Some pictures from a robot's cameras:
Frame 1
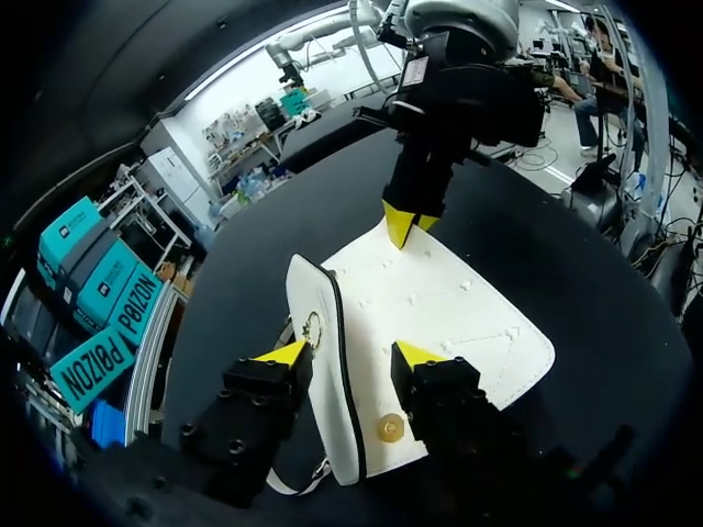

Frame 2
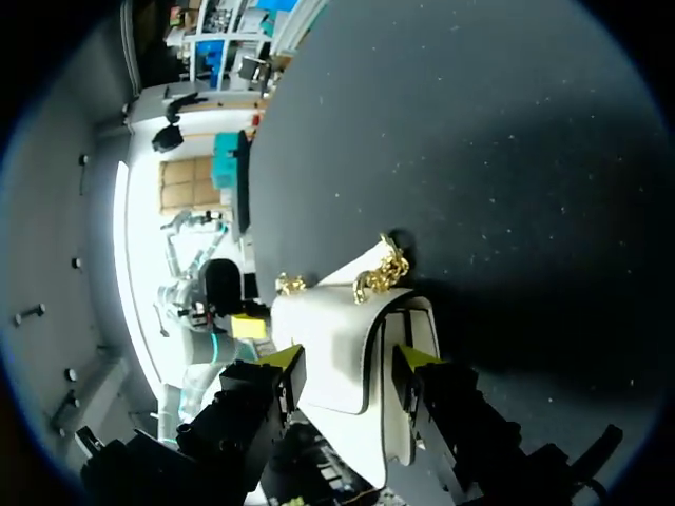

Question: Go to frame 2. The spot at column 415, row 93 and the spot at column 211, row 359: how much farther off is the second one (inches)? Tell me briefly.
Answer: 10.5 inches farther.

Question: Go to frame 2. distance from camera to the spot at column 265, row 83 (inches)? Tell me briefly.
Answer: 54.4 inches, roughly.

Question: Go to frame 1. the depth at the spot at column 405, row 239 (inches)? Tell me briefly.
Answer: Estimated at 7.9 inches.

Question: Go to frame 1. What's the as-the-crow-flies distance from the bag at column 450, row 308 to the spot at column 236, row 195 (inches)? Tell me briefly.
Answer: Approximately 171.5 inches.

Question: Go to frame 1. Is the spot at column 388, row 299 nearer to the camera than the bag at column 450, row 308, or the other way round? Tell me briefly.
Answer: The bag at column 450, row 308 sits closer.

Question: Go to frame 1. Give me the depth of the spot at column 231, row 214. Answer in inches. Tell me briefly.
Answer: It's about 150.3 inches away.

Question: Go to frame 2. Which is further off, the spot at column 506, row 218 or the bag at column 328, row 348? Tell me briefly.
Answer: That would be the bag at column 328, row 348.

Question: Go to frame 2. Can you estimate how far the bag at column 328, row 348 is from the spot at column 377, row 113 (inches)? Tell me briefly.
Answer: ~6.3 inches

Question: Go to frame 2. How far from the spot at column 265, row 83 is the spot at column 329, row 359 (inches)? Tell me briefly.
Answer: Estimated: 85.1 inches.

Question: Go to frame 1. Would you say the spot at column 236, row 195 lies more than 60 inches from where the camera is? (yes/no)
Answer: yes

